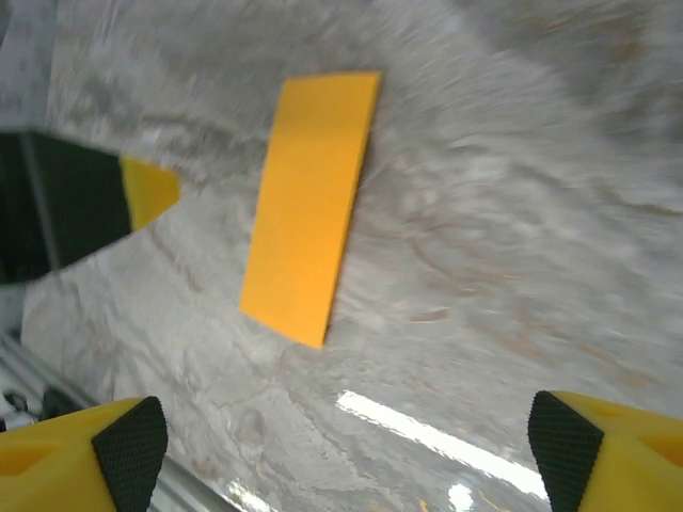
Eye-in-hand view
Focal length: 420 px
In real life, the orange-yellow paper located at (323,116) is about 19.6 cm long.
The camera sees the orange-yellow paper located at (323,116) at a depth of 30.5 cm.
